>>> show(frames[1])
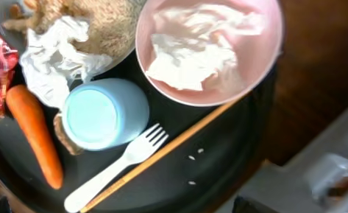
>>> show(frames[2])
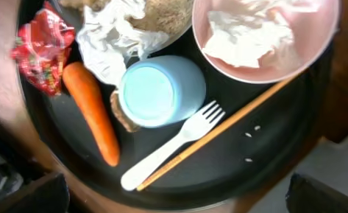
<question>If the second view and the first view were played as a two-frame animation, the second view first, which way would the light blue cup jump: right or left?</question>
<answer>left</answer>
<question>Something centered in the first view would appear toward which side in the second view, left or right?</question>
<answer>right</answer>
